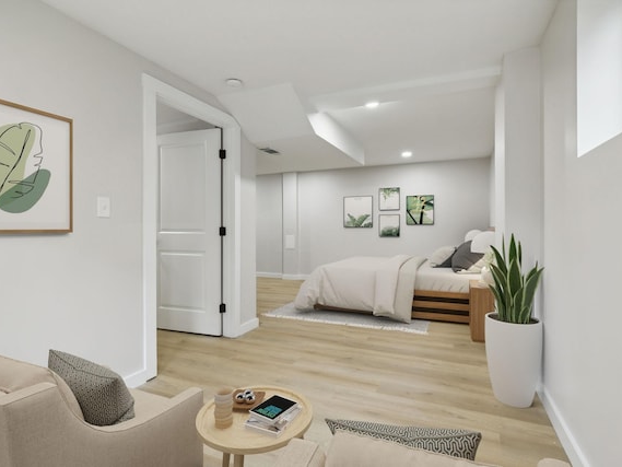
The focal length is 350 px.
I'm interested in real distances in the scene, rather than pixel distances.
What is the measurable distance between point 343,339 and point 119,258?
6.97ft

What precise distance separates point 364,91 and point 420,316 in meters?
2.62

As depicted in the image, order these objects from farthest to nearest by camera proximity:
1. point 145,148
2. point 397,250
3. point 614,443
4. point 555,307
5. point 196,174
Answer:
point 397,250 → point 196,174 → point 145,148 → point 555,307 → point 614,443

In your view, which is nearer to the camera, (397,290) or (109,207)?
(109,207)

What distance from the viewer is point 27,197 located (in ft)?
5.93

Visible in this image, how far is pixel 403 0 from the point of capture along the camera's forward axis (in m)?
1.90

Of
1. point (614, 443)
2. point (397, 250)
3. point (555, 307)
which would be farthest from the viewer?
point (397, 250)

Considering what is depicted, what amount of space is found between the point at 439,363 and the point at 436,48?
2.36 metres

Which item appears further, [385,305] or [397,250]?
[397,250]

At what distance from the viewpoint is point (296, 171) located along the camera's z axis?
272 inches

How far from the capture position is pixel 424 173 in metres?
6.55

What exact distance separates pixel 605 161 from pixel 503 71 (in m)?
1.48

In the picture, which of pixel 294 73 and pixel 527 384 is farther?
pixel 294 73

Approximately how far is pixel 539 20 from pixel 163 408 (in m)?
2.79

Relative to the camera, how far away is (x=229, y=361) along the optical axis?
112 inches

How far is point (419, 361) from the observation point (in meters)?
2.86

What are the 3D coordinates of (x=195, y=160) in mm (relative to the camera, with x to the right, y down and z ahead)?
(-1185, -749, 3578)

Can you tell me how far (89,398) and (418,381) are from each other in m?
2.10

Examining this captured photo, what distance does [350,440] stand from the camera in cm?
67

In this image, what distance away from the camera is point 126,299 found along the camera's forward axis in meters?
2.37

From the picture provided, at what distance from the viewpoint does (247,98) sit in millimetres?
3218

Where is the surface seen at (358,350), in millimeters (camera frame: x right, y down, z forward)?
(420, 1043, 3122)

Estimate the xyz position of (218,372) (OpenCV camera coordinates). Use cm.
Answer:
(-70, 105, 264)
